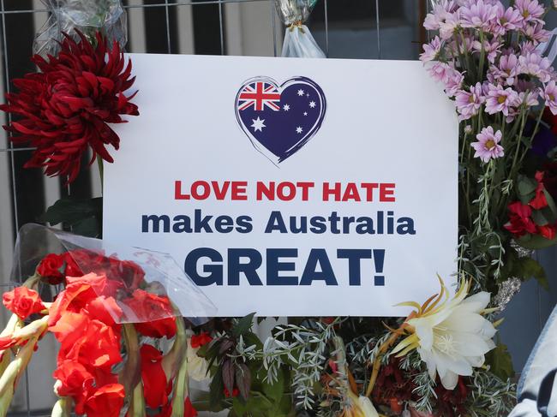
Q1. What is the depth value of the clear cellophane wrapper seen at (117,272)? [m] Format: JSON
A1. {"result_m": 1.31}

Q2. Tell me the distance between the camera and the white sign seen at (291,180). [m] Format: JSON
A2. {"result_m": 1.46}

Q3. Could you estimate how far the white flower seen at (450,334) is from the camera? [m] Format: JSON
A3. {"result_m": 1.43}

Q4. What depth does the camera see pixel (552,165) at? [m] Format: JSON
A4. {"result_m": 1.49}

Q5. How far apart, point to point, are the white sign seen at (291,180) and the clear cellophane wrapper seen at (117,272)? [m] Format: JSON
A5. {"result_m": 0.27}

Q6. distance between the white flower seen at (450,334) and pixel (425,256)? [m] Format: JSON
A6. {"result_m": 0.10}

Q7. Estimate the distance from the camera to pixel (425,256). [m] Format: JSON
A7. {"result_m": 1.48}

Q8. camera to pixel (266,64) distance pls
[m] Format: JSON
A8. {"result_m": 1.47}

